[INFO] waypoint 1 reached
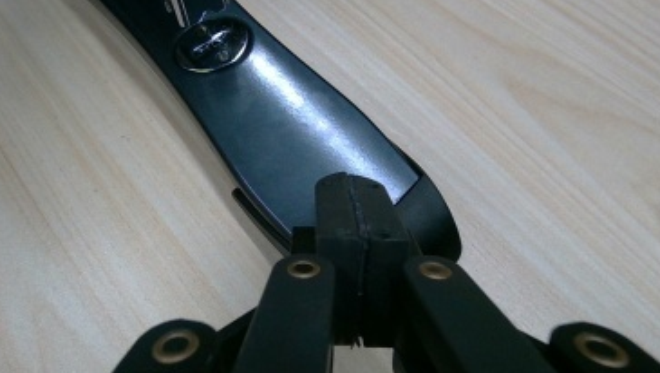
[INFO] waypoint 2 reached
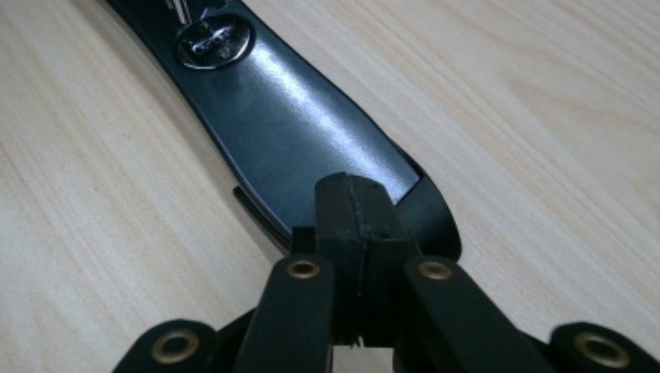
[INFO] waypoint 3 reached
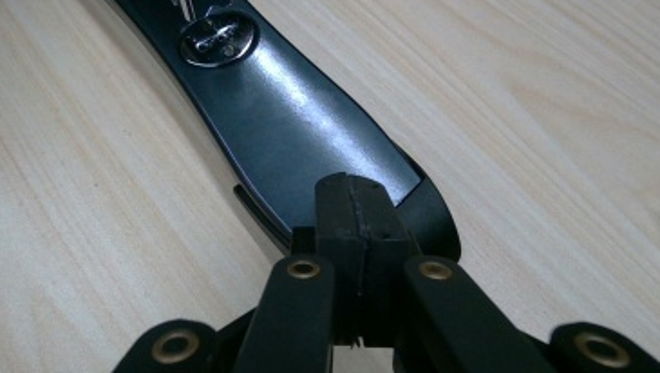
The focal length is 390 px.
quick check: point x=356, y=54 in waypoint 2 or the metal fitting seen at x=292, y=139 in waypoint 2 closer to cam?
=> metal fitting seen at x=292, y=139 in waypoint 2
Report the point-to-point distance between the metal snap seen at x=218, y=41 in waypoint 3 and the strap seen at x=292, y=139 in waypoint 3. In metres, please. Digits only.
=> 0.046
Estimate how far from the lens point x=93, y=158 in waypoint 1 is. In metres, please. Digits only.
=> 0.133
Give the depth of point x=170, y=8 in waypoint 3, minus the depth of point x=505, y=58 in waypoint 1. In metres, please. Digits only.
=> -0.026
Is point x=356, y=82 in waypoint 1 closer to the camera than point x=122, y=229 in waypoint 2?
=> no
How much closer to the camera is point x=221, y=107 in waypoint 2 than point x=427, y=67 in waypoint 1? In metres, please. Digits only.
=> 0.033
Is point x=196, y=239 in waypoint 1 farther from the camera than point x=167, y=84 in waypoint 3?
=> no
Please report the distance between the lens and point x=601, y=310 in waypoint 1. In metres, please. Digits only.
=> 0.126
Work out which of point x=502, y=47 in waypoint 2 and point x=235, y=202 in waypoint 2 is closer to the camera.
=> point x=235, y=202 in waypoint 2
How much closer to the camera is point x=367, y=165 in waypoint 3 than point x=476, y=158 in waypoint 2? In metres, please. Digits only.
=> 0.022
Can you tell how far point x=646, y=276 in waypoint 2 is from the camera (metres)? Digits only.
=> 0.131
